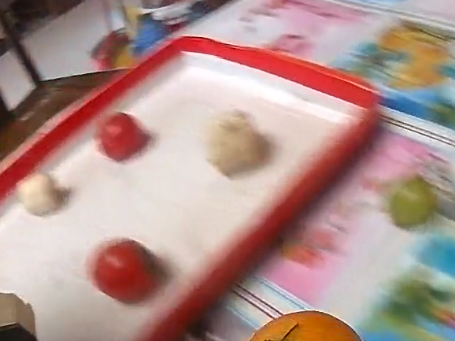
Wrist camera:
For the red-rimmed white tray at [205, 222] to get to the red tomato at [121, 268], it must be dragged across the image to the left.
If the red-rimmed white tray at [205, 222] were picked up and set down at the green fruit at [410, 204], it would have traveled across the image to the right.
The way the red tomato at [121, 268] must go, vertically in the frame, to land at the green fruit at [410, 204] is up.
